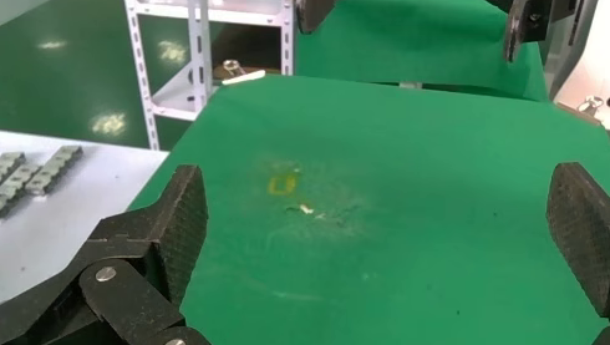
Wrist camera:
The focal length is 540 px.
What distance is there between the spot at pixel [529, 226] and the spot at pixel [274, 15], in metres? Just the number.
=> 0.962
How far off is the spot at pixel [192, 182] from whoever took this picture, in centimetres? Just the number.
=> 14.6
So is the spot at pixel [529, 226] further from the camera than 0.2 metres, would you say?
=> yes
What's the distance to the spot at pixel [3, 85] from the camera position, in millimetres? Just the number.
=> 2583
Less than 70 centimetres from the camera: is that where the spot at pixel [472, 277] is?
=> yes
